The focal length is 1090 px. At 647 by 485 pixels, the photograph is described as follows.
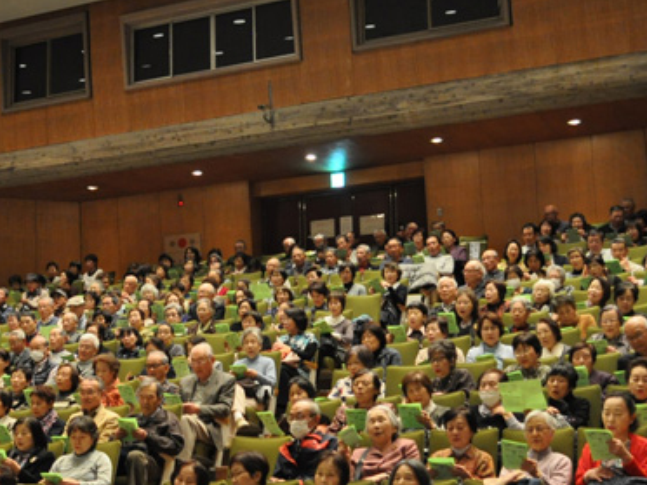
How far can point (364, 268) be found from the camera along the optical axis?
9524mm

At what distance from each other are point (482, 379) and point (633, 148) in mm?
6837

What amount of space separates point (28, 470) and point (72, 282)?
7.16 m

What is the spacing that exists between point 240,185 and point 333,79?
226cm

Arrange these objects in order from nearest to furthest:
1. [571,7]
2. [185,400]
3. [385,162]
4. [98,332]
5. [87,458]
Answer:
[87,458]
[185,400]
[98,332]
[571,7]
[385,162]

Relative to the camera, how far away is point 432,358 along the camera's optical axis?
5434 millimetres

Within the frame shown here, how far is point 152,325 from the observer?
27.2 ft

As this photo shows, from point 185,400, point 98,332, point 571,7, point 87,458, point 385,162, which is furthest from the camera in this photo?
point 385,162

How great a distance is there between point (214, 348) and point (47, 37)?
6494 mm

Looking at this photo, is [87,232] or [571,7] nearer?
[571,7]

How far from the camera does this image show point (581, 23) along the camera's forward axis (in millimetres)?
10424

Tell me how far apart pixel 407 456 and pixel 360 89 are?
23.5ft

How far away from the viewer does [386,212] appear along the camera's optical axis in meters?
12.6

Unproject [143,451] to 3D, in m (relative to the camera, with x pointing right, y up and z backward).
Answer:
(-0.85, -0.98, -5.02)

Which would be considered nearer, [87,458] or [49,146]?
[87,458]

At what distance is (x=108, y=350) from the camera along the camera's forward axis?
7681 millimetres

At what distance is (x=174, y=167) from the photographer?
477 inches

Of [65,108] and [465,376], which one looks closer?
[465,376]

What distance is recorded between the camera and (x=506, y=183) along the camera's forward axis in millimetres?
11868

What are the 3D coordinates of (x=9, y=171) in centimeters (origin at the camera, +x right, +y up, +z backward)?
(-357, 81, -1226)

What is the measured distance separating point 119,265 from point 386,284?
6056 mm

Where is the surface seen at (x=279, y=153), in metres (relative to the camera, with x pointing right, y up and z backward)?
(-0.49, 0.94, -11.78)

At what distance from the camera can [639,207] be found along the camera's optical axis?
1121 centimetres
